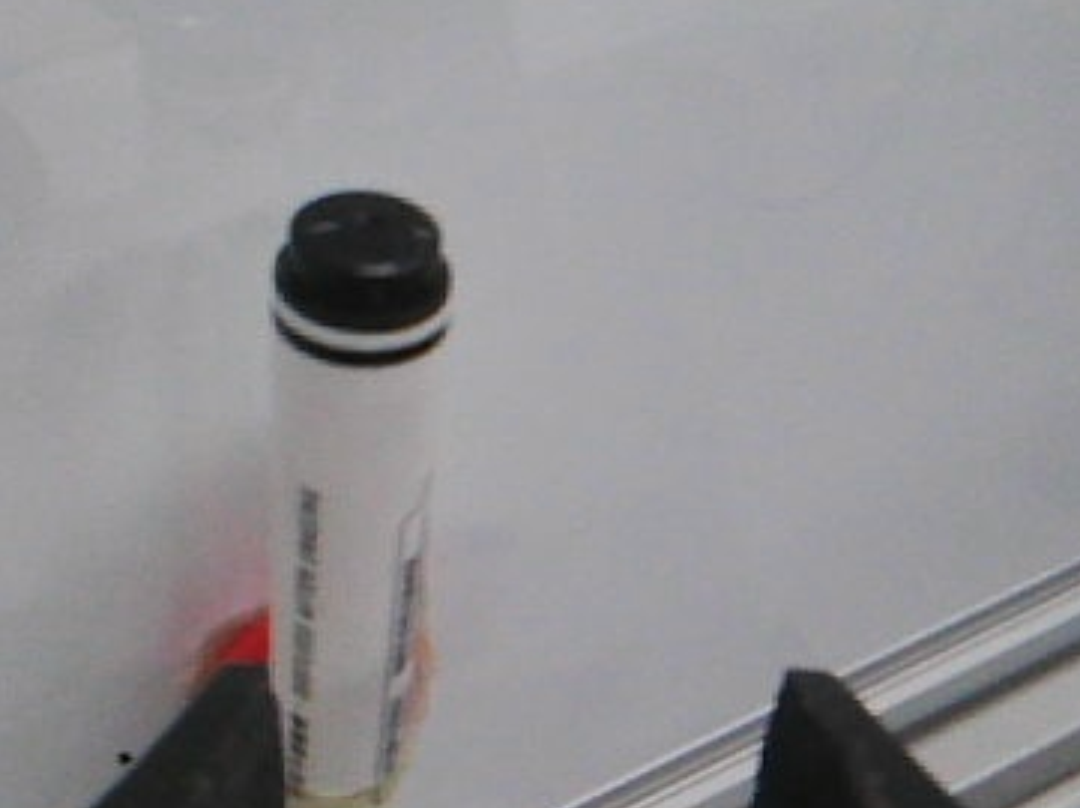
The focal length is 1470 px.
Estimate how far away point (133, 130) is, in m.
0.14
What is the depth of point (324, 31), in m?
0.14
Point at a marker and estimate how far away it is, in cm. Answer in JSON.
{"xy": [363, 279], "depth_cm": 12.0}
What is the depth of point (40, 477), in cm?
15.5
